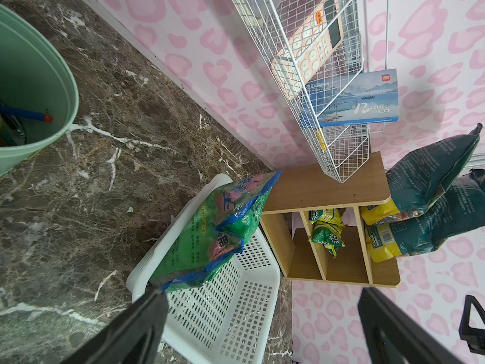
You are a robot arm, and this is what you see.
[request] Sideways move to line up with the yellow-green fertilizer bag at (220, 229), please.
A: left: 6.1 centimeters B: right: 6.1 centimeters
[reply] A
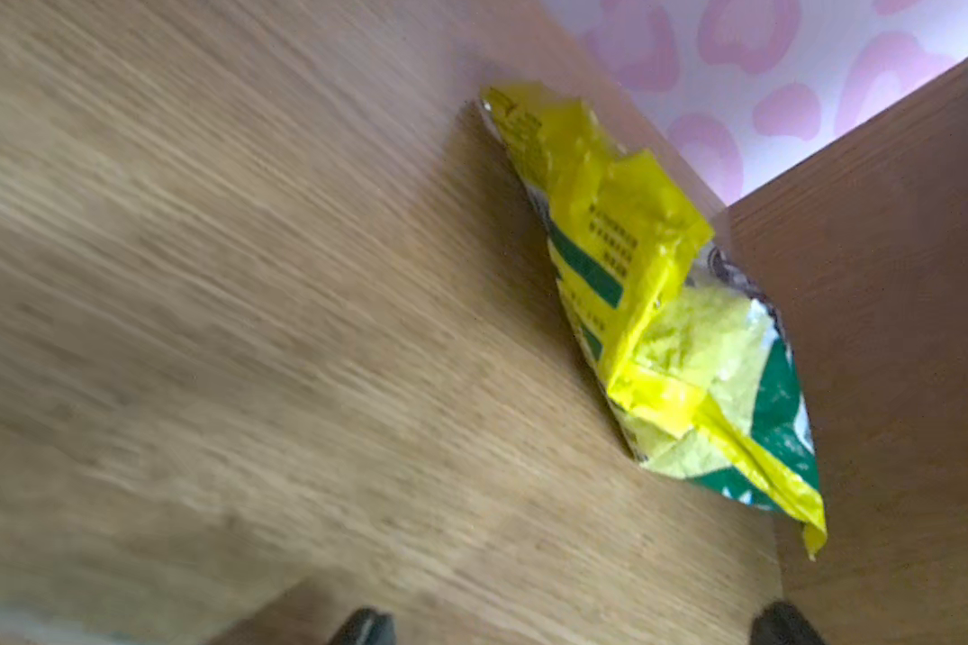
[request] Sideways move to line up with the yellow-and-green fertilizer bag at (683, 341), please.
A: right: 3.0 centimeters B: left: 3.0 centimeters
[reply] A
